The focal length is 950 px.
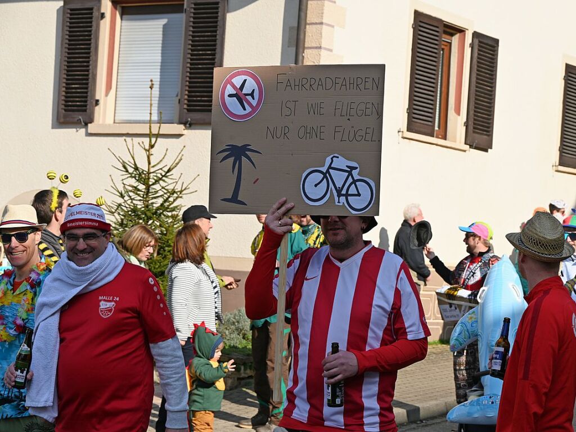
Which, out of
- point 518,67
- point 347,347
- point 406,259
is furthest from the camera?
point 518,67

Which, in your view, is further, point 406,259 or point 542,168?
point 542,168

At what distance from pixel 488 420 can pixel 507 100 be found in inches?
446

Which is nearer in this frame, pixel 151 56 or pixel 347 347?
pixel 347 347

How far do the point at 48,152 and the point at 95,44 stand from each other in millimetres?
1790

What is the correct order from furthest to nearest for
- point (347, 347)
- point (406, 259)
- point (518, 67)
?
1. point (518, 67)
2. point (406, 259)
3. point (347, 347)

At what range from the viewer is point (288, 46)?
508 inches

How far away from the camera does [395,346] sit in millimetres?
4285

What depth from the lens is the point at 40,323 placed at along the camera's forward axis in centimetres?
462

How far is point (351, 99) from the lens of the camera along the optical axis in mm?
4609

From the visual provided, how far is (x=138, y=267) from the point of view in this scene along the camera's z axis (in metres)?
4.75

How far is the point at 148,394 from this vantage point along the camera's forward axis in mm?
4691

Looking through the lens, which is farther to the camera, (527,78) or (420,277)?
(527,78)

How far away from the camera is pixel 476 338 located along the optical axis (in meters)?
6.63

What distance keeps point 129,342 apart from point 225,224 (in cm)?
848

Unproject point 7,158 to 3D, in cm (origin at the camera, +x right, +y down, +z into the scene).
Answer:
(-437, -89, 1473)

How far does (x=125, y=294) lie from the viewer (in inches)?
181

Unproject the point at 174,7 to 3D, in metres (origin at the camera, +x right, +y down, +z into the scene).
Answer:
(-1.68, -3.07, 13.97)

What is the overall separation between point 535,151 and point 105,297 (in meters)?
13.2

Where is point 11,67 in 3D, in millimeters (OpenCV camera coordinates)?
(-4314, -2313, 14797)

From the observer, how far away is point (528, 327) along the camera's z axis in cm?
421

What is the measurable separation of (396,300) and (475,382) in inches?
70.1

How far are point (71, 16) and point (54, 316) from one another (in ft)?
34.7
